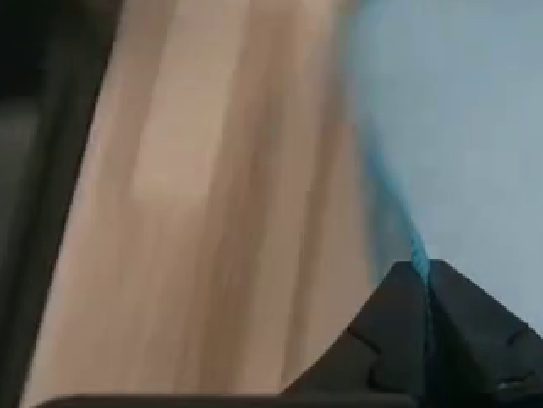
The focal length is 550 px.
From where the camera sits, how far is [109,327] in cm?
24.1

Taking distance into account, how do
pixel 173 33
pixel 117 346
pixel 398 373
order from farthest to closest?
1. pixel 173 33
2. pixel 117 346
3. pixel 398 373

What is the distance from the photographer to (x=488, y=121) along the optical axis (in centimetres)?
27.1

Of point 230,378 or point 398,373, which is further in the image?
point 230,378

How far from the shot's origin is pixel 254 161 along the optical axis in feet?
0.849

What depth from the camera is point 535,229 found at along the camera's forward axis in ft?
0.858

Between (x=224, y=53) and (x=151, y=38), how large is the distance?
3.4 centimetres

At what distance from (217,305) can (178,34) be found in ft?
0.420

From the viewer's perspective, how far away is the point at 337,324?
247mm

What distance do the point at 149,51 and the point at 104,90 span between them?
28 mm

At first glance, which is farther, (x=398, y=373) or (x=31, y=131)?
(x=31, y=131)

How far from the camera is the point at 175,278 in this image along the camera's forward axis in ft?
0.809

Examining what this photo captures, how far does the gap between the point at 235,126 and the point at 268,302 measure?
0.082m

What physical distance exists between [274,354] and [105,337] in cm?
7.0

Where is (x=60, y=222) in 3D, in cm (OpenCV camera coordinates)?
(-8.7, 0.8, 24.8)

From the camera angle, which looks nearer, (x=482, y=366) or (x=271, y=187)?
(x=482, y=366)

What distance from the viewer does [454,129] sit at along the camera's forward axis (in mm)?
269

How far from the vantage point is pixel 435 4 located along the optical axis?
28.3 cm

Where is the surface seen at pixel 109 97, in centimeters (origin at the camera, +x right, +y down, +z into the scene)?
(-7.2, -4.8, 26.0)

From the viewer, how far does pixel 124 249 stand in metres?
0.248

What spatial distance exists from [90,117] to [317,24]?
11.6 centimetres

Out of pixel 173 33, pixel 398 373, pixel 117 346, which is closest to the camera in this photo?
pixel 398 373

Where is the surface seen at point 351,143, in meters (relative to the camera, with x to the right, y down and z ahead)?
(0.039, -0.030, 0.264)
